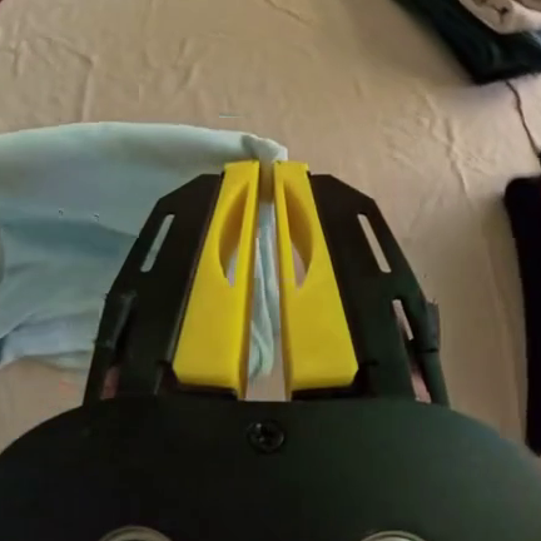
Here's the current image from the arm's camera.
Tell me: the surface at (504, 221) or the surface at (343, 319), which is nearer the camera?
surface at (343, 319)
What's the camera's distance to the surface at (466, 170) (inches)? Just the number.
15.8
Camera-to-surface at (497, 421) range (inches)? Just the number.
13.9
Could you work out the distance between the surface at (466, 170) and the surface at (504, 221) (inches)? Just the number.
3.2
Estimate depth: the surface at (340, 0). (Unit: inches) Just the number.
16.9
